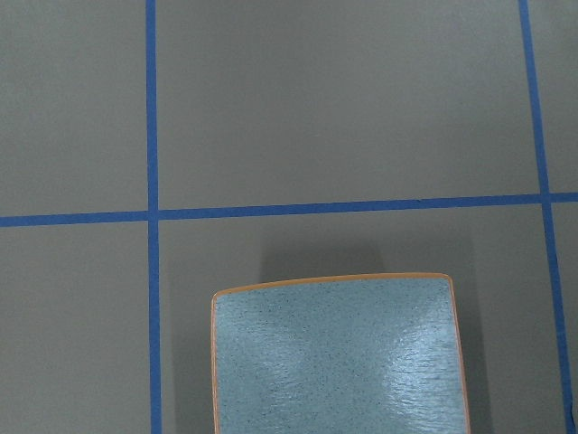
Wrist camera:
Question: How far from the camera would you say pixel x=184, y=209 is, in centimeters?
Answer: 42.4 centimeters

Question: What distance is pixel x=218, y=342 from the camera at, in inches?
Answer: 13.6 inches

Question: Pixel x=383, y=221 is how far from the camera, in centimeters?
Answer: 43.1 centimeters

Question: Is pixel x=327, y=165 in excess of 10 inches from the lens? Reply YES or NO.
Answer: YES

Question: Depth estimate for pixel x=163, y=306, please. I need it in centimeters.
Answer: 41.4 centimeters

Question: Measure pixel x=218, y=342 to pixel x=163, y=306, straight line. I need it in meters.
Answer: 0.096 meters

